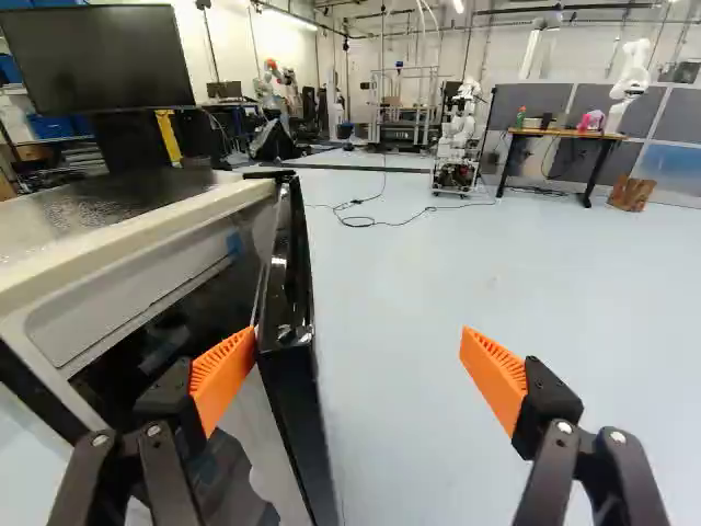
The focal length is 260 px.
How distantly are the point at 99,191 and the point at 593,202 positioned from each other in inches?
167.39

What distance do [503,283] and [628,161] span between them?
2888mm

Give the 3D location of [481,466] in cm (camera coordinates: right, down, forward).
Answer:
(36.2, 58.1, 78.4)

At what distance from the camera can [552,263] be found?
186.9 cm

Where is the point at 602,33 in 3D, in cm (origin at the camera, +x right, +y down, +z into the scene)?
(493.2, -493.9, 504.0)

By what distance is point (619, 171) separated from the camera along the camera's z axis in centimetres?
301.6

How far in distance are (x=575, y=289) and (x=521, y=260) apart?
1.274ft

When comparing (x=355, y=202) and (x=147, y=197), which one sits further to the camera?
(x=355, y=202)

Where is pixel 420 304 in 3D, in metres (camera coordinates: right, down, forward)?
(0.324, 0.164, 1.452)

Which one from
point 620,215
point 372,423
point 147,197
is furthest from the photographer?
point 620,215

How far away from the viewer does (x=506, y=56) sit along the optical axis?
246.51 inches

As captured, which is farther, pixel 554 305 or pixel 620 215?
pixel 620 215

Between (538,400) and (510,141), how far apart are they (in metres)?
3.887

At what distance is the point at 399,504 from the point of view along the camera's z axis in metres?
0.696

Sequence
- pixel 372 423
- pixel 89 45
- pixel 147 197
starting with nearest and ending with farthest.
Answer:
pixel 147 197, pixel 372 423, pixel 89 45

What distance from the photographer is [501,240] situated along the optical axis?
217.9 centimetres

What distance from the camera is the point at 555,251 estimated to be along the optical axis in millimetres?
2015

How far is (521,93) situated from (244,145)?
17.331 feet

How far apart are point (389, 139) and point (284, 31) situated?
12.582ft

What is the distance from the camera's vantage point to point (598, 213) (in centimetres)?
277.9

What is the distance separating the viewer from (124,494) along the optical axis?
0.323ft

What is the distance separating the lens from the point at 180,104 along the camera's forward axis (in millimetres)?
2649

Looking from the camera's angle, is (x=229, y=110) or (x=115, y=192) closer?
(x=115, y=192)
